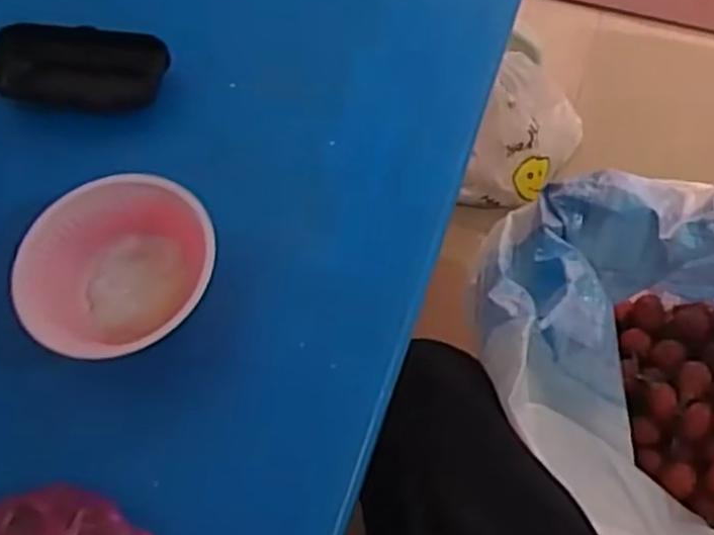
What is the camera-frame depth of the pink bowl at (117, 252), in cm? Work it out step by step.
Opposite edges: (11, 267), (214, 267)
Physical span across the line of sight ≈ 11.1 cm
Apparent span = 214 − 11 = 203 px
Focal length ≈ 770 px
Distance from the camera = focal length × physical span / apparent span = 770 × 11.1 / 203 = 42.1 cm
